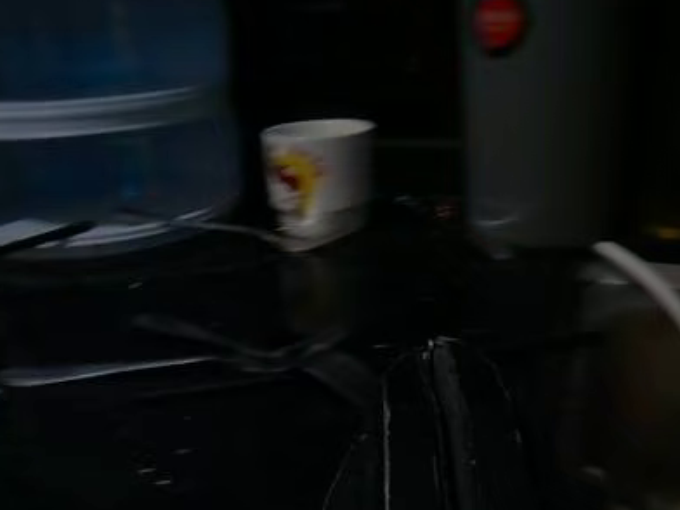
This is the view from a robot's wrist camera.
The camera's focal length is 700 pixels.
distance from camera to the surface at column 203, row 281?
Depth: 48.7 centimeters.
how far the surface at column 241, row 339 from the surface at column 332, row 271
It's about 10.9 centimeters.
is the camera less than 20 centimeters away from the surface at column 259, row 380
nope
